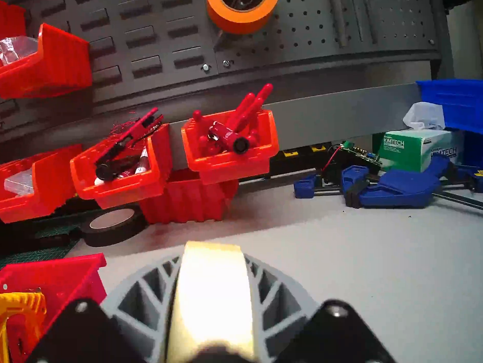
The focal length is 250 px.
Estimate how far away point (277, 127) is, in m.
0.419
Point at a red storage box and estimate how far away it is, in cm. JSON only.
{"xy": [65, 280], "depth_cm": 20.2}
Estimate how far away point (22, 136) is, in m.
0.453
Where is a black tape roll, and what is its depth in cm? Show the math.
Pixel: (116, 225)
Edges: (84, 240), (142, 213)
Span in pixels = sqrt((142 - 84)^2 + (240 - 213)^2) = 64 px
True span ≈ 10.1 cm
Distance from the camera = focal length * true span / span in pixels = 250 * 10.1 / 64 = 39.5 cm
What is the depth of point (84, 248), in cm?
39.3
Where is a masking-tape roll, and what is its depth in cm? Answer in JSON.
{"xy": [232, 21], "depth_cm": 34.6}
